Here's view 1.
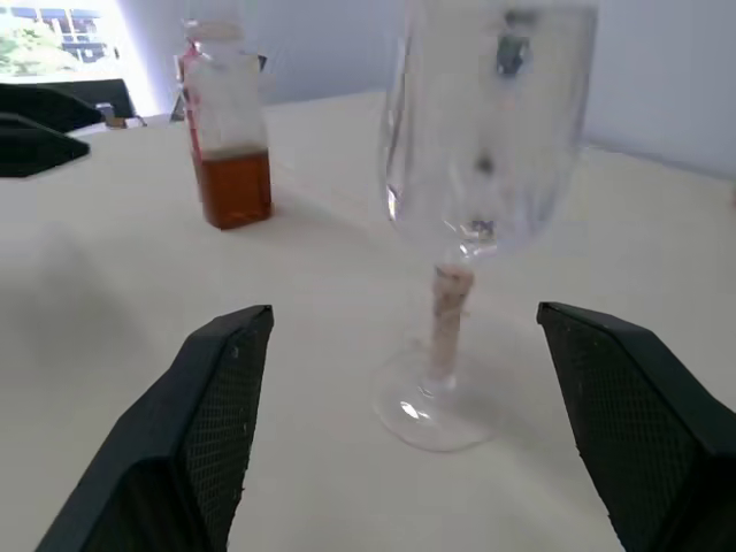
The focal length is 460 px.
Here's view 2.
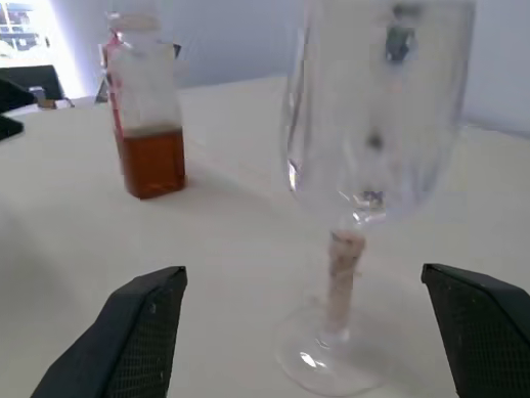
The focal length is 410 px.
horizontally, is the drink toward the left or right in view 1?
left
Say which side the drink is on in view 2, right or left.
left
